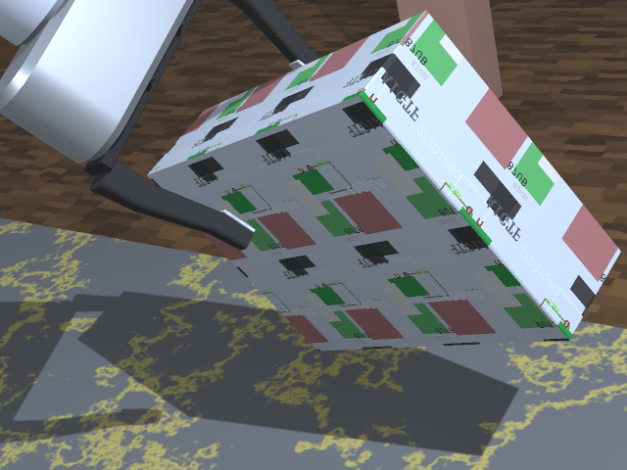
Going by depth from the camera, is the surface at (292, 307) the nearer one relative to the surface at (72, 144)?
no
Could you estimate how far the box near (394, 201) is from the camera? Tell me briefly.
I'd estimate 53.5 cm.
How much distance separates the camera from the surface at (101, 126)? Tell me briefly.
About 51.9 cm from the camera.
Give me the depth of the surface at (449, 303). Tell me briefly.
About 58.0 cm from the camera.
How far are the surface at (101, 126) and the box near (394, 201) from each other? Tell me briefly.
It comes to 14.3 cm.
